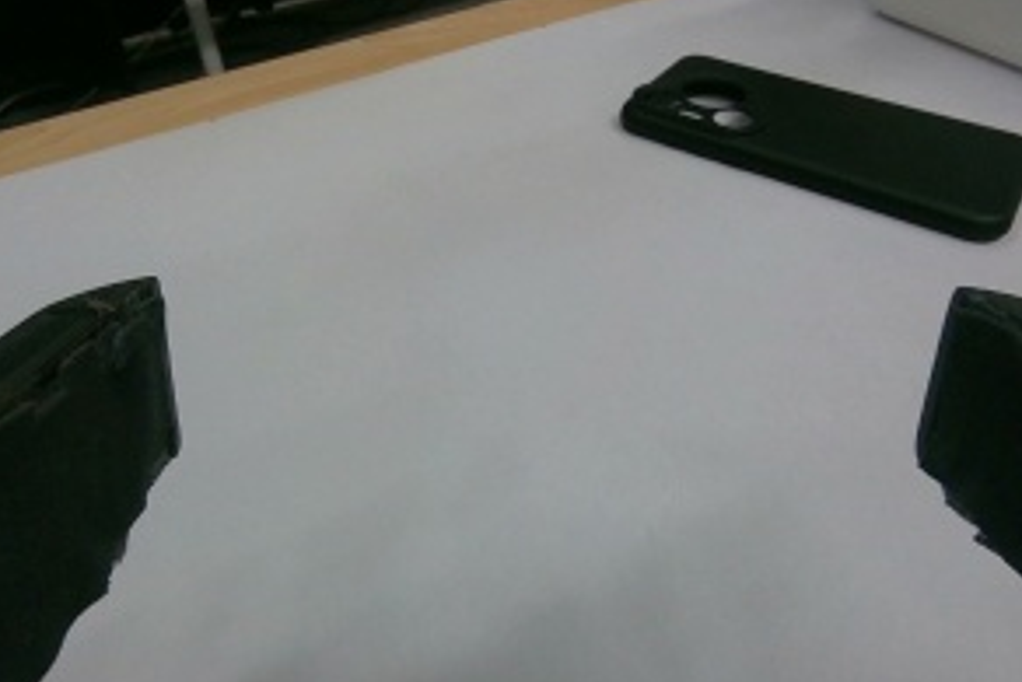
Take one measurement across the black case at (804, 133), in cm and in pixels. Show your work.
Physical span: about 16.0 cm
Endpoints: (642, 87), (1019, 195)
Span in the image = sqrt((1019 - 642)^2 + (195 - 87)^2) = 392 px
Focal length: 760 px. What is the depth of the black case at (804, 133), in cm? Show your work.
Depth = focal length * physical span / span in the image = 760 * 16.0 / 392 = 31.0 cm
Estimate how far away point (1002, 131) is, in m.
0.324
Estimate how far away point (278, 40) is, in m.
2.011
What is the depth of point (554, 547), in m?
0.200
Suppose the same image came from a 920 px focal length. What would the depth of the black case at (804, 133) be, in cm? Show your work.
Depth = focal length * physical span / span in the image = 920 * 16.0 / 392 = 37.6 cm
